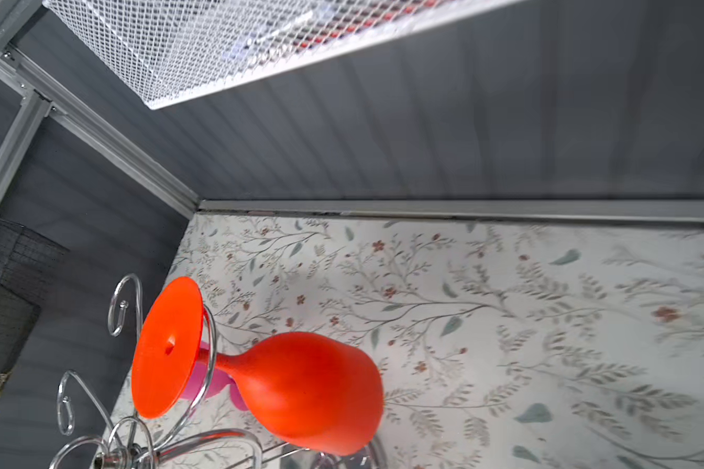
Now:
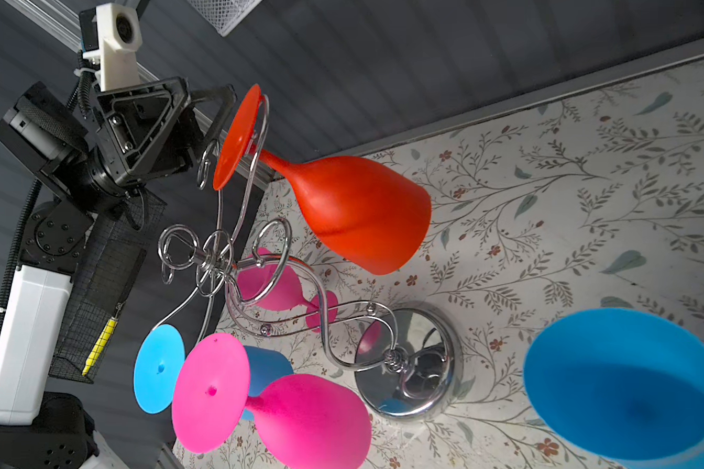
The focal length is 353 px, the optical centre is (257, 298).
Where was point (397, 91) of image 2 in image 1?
[336, 167]
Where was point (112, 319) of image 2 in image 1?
out of view
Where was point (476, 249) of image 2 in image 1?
[404, 361]
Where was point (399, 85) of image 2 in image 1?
[338, 163]
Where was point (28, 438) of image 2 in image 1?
moved
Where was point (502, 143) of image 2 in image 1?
[432, 251]
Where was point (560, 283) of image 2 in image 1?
[478, 420]
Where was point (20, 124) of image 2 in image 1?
moved
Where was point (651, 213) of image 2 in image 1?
[558, 370]
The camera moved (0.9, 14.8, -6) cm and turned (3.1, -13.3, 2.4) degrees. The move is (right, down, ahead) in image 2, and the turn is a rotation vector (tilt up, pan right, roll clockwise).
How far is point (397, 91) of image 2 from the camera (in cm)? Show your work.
In image 1: (336, 167)
Lens distortion: small, but non-square pixels can throw off triangulation
Depth ~ 58.0 cm
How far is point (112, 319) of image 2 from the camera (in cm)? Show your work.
In image 1: out of view, so can't triangulate
Depth ~ 67.8 cm
